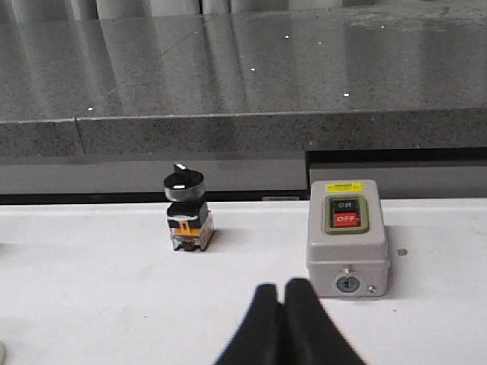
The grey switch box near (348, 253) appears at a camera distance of 0.38 m.
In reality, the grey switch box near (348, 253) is 0.05 m wide.
